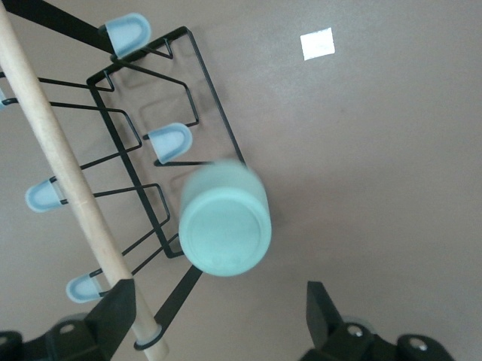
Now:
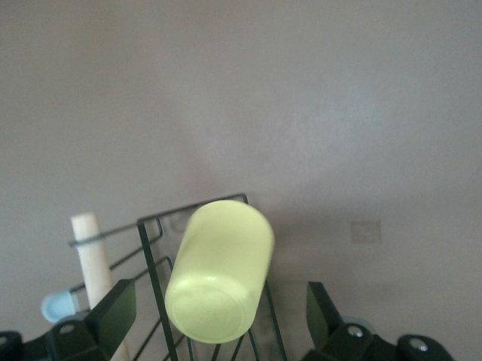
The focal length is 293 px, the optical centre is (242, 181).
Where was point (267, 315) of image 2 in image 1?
[233, 154]
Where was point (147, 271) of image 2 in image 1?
[110, 137]
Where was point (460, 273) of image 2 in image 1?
[415, 68]
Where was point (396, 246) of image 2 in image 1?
[349, 53]
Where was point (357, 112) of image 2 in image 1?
out of view
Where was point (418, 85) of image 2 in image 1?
out of view
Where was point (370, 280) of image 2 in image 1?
[327, 95]
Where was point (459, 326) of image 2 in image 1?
[417, 124]
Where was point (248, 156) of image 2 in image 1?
out of view
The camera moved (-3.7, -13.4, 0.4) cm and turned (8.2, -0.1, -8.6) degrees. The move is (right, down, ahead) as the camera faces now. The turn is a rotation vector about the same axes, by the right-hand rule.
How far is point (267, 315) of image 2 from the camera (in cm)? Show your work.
Match in image 1: (233, 154)
Lens distortion: small
Corrected for the turn = (233, 154) rotated by (-8.2, 0.1, 8.6) degrees = (235, 195)
Shift in y = 195 − 315 = -120 px
Pixels from centre = 195 − 181 = 14 px
Depth = (focal length × move down − pixels from centre × move ahead) ÷ shift = (293 × (-13.4) − 14 × 0.4) ÷ (-120) = (-3926.2 − 5.6) ÷ (-120) = -3931.8 ÷ (-120) = 32.8 cm
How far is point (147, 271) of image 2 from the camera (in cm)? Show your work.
Match in image 1: (110, 137)
Lens distortion: small
Corrected for the turn = (110, 137) rotated by (-8.2, 0.1, 8.6) degrees = (117, 160)
Shift in y = 160 − 271 = -111 px
Pixels from centre = 160 − 181 = -21 px
Depth = (focal length × move down − pixels from centre × move ahead) ÷ shift = (293 × (-13.4) − (-21) × 0.4) ÷ (-111) = (-3926.2 − (-8.4)) ÷ (-111) = -3917.8 ÷ (-111) = 35.3 cm
